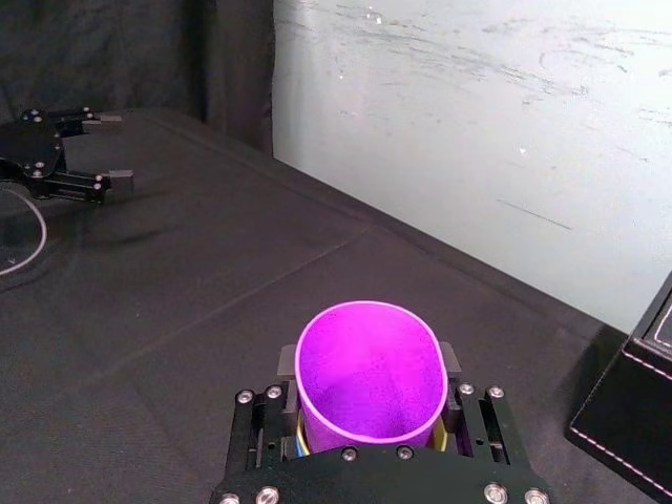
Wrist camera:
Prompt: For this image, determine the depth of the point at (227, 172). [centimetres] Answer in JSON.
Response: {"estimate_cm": 58.5}

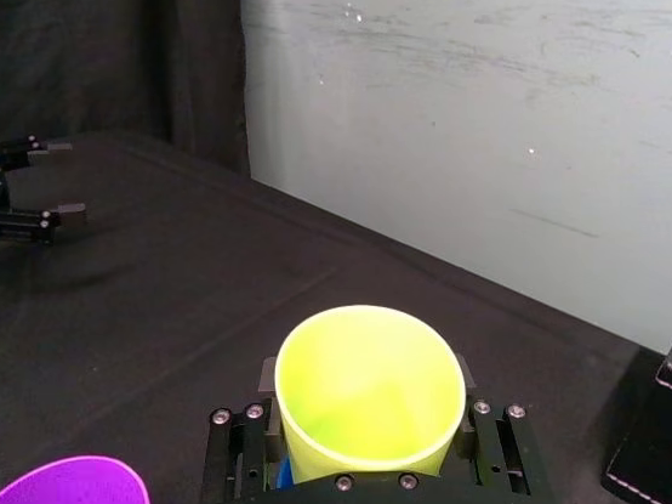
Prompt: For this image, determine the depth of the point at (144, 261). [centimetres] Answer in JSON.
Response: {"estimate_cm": 46.4}

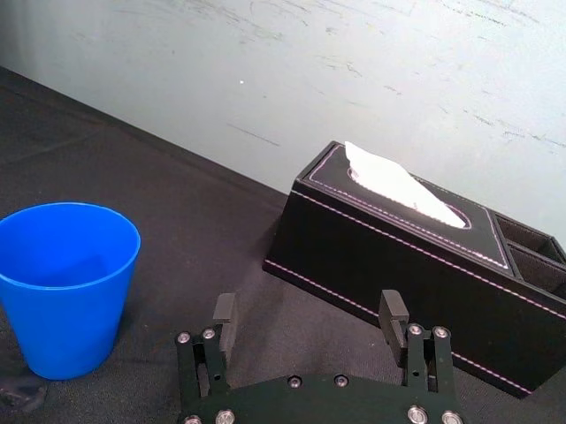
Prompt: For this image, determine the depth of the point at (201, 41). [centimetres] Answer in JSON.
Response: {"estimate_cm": 65.8}

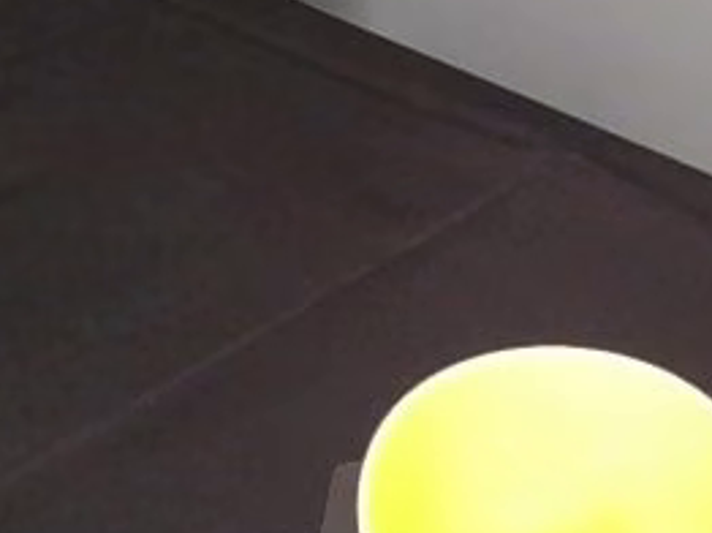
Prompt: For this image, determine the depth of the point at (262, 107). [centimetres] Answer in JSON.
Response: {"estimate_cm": 51.6}

